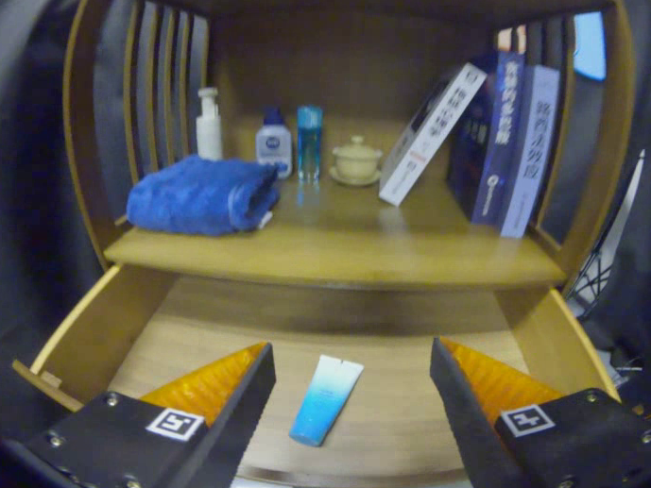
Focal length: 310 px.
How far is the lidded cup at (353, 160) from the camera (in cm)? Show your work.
Real size ≈ 7.1 cm
Endpoints: (333, 157), (378, 165)
Apparent size = √((378 − 333)² + (165 − 157)²) = 46 px
Depth = focal length × real size ÷ apparent size = 310 × 7.1 ÷ 46 = 47.8 cm
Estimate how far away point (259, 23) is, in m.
0.418
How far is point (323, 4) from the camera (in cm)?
37.7
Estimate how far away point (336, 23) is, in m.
0.426
